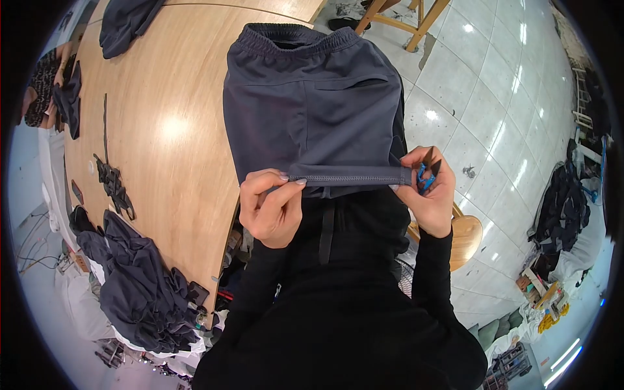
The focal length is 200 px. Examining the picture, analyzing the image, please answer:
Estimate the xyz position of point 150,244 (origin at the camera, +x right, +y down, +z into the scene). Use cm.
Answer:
(-55.0, 16.9, 48.7)

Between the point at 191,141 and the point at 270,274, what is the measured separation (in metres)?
0.32

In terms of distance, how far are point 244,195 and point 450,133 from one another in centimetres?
133.7

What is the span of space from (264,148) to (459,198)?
4.953 feet

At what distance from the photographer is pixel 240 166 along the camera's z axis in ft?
1.20

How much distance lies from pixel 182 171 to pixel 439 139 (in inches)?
52.69

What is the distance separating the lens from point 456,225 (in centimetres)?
59.4

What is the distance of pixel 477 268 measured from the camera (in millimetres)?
1653

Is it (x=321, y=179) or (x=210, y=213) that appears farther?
(x=210, y=213)

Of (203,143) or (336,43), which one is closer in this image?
(336,43)

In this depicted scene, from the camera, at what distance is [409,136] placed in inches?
43.31

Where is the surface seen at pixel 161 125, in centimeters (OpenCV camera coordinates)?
(-35.2, -15.7, 33.9)

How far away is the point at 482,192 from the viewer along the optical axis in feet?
4.05

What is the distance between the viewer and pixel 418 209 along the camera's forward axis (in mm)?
249

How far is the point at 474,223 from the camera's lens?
2.008ft

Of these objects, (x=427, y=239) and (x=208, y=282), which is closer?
(x=427, y=239)

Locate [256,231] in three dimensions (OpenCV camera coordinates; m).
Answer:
(-0.072, 0.047, 0.240)

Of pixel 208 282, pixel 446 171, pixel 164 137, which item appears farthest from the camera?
pixel 208 282

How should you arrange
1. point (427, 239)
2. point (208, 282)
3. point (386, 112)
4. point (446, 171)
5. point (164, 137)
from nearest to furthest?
1. point (446, 171)
2. point (386, 112)
3. point (427, 239)
4. point (164, 137)
5. point (208, 282)

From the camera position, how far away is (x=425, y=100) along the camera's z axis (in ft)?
3.21

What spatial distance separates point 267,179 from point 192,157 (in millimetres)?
254

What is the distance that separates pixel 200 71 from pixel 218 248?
16.61 inches

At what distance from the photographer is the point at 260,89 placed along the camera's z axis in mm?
272
